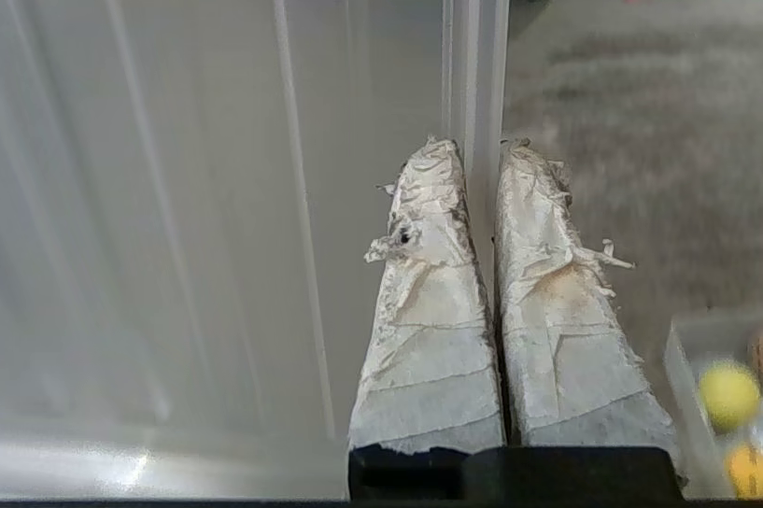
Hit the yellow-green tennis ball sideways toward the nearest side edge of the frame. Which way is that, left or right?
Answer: right
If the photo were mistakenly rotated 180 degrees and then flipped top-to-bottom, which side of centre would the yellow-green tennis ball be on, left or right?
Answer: left
